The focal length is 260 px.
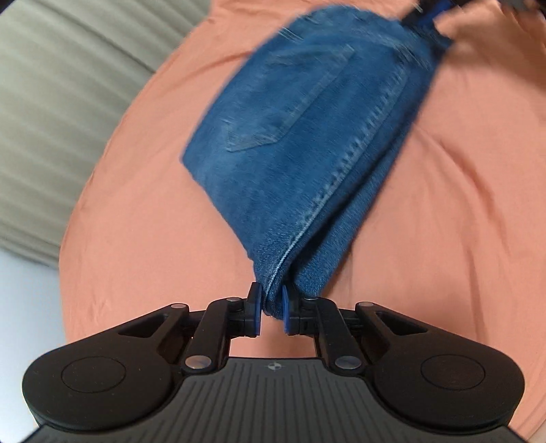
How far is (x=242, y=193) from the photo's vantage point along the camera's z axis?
0.218 meters

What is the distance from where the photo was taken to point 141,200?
41.4 cm

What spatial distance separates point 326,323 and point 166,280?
25.1 centimetres

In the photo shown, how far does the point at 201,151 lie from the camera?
0.299 m

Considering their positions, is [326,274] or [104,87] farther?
[104,87]

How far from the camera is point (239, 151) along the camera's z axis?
243 millimetres

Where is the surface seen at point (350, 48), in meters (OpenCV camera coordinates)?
(0.079, -0.178, 0.200)

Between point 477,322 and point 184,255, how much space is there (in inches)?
11.06

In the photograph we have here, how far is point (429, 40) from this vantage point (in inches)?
6.63

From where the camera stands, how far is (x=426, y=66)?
171mm

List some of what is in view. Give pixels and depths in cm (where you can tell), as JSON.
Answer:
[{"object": "orange bed sheet", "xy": [143, 218], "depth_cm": 38.4}, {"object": "pale wall", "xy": [20, 306]}]

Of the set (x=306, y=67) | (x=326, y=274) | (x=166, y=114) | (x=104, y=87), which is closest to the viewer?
(x=326, y=274)

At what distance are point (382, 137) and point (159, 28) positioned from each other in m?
1.606

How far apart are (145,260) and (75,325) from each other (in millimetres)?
330

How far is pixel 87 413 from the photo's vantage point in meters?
0.034

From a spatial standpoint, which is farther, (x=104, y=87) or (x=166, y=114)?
(x=104, y=87)

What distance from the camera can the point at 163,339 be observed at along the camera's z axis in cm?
7.1

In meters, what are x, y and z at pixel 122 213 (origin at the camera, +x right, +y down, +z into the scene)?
(-0.290, -0.033, 0.448)
